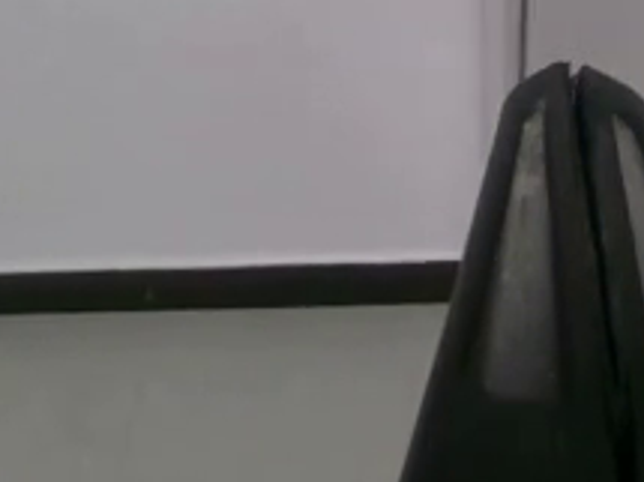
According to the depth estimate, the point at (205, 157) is 0.994 m from the camera.
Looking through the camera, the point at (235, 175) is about 1.010 m away.
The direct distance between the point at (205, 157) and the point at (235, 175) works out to 0.035 m.
